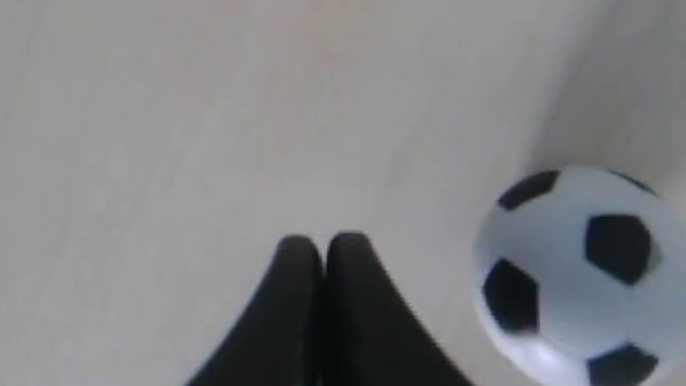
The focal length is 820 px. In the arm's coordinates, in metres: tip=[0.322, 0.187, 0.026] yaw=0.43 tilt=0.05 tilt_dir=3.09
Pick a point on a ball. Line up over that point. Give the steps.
Ball: at (591, 286)
Going straight down, the gripper lands at: (332, 188)
Gap right in the picture ≈ 0.037 m
Gap up in the picture ≈ 0.004 m
Picture right, in the arm's axes = (cos(yaw), sin(yaw)) = (cos(0.43), sin(0.43)) = (0.909, 0.417)
Picture up, in the arm's axes = (-sin(yaw), cos(yaw)) = (-0.417, 0.909)
Move = gap right × picture right + gap up × picture up = 0.037 × (0.909, 0.417) + 0.004 × (-0.417, 0.909) = (0.032, 0.019) m
Goal = tip + move = (0.322, 0.187) + (0.032, 0.019) = (0.354, 0.206) m
Length of the move = √(0.032² + 0.019²) = 0.037 m
Lined up already (within 0.02 m)? 0.037 ≥ 0.02, so no
